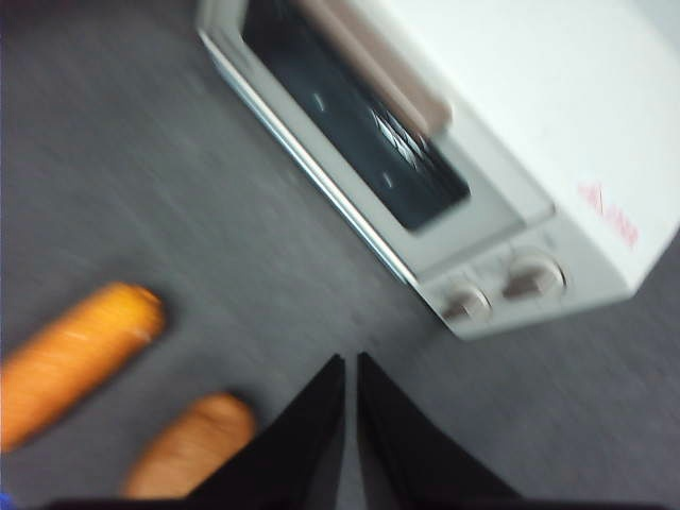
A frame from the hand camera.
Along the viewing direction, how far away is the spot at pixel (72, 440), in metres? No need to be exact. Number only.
0.32

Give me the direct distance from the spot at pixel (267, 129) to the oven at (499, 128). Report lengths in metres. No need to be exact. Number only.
0.24

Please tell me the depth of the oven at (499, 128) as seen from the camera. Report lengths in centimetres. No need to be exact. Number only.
27

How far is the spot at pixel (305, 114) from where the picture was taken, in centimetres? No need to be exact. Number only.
39

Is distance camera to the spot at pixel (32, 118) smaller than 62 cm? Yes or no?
Yes

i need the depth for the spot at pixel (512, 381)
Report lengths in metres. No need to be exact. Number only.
0.46

